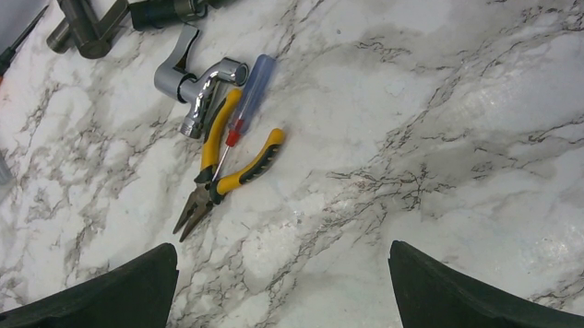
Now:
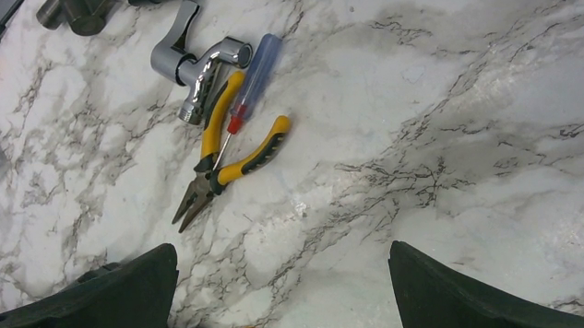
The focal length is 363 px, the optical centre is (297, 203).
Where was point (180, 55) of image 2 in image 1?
[181, 75]
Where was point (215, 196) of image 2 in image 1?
[214, 206]
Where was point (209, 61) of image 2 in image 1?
[209, 79]
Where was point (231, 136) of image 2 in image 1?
[229, 149]
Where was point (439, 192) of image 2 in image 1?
[423, 195]
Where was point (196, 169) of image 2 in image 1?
[196, 180]
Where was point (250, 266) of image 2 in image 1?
[248, 272]
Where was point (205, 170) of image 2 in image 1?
[204, 181]
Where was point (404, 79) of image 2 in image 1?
[387, 93]
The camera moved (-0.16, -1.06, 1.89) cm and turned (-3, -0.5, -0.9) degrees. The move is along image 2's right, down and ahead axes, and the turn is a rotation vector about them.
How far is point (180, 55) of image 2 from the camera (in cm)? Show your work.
Match in image 1: (181, 75)
Lens distortion: small
With the camera's turn undone = (181, 75) rotated by (3, 0.5, 0.9) degrees = (184, 52)
Shift in x = 184 - 180 = 4 px, too small to triangulate
Estimated depth ≈ 29.7 cm
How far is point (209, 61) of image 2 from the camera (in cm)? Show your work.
Match in image 1: (209, 79)
Lens distortion: small
With the camera's turn undone = (209, 79) rotated by (3, 0.5, 0.9) degrees = (213, 56)
Shift in y = 56 - 61 = -5 px, too small to triangulate
Estimated depth ≈ 28.9 cm
